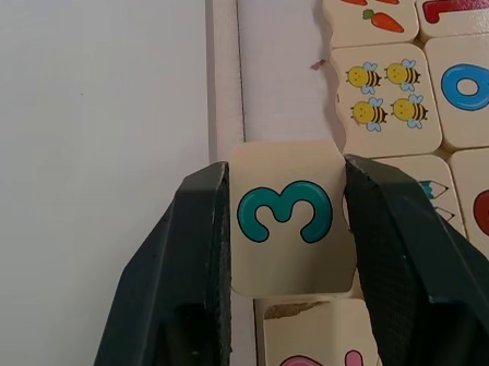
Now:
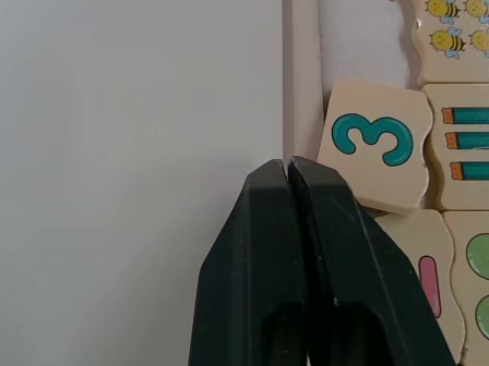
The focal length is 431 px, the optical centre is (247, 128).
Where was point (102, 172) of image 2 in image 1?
[28, 280]
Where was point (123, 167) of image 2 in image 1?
[49, 272]
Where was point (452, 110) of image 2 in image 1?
hidden
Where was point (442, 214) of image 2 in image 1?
hidden
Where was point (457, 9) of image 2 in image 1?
[378, 77]
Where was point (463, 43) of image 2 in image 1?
[385, 113]
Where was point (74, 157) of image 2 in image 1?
[1, 265]
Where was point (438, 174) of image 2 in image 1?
hidden
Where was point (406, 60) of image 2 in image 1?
[329, 136]
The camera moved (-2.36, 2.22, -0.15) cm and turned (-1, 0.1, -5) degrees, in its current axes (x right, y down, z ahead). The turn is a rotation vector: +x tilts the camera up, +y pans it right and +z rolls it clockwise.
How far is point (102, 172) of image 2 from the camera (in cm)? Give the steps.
Same point in image 1: (28, 280)
Lens distortion: small
Without the rotation = (28, 280) rotated by (1, -0.1, 5) degrees = (16, 252)
Disparity in x = 16 - 102 = -86 px
Pixels from centre = 16 - 247 = -231 px
Depth = (focal length * move right - pixels from centre * move ahead) / disparity = (431 * (-2.36) - (-231) * (-0.15)) / (-86) = (-1017.16 - 34.65) / (-86) = -1051.81 / (-86) = 12.2 cm
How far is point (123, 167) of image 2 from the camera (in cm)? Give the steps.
Same point in image 1: (49, 272)
Lens distortion: small
Without the rotation = (49, 272) rotated by (1, -0.1, 5) degrees = (38, 246)
Disparity in x = 38 - 123 = -85 px
Pixels from centre = 38 - 247 = -209 px
Depth = (focal length * move right - pixels from centre * move ahead) / disparity = (431 * (-2.36) - (-209) * (-0.15)) / (-85) = (-1017.16 - 31.35) / (-85) = -1048.51 / (-85) = 12.3 cm
